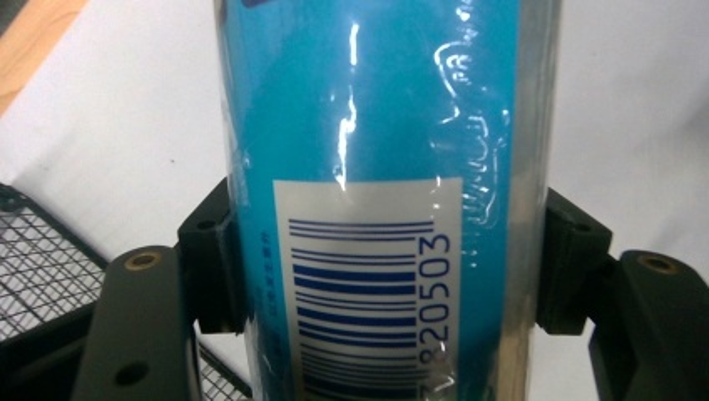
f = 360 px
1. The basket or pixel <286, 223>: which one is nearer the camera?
I'd say pixel <286, 223>.
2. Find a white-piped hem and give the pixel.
I don't see the white-piped hem anywhere in the frame.
